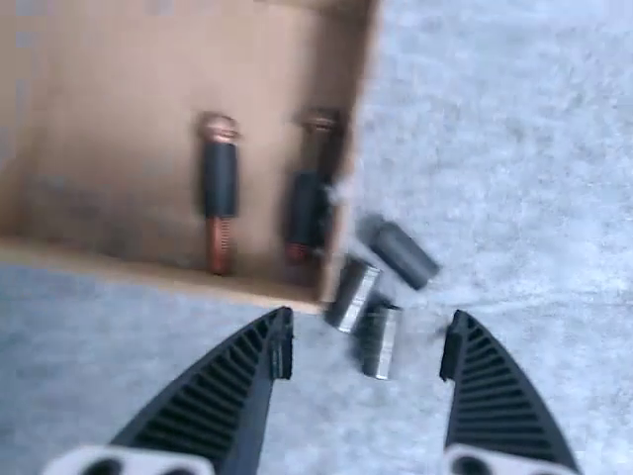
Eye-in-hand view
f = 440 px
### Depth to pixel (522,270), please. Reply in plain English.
Pixel (522,270) has a depth from the camera of 22.8 cm.

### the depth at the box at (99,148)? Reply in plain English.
The distance between the camera and the box at (99,148) comes out to 22.2 cm.

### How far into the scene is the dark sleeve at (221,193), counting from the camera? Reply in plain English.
From where the picture was taken, the dark sleeve at (221,193) is about 21.0 cm away.

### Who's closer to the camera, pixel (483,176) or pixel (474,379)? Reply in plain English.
Of pixel (483,176) and pixel (474,379), the one in front from the camera's view is pixel (474,379).

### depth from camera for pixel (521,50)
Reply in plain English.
The distance between the camera and pixel (521,50) comes out to 23.3 cm.

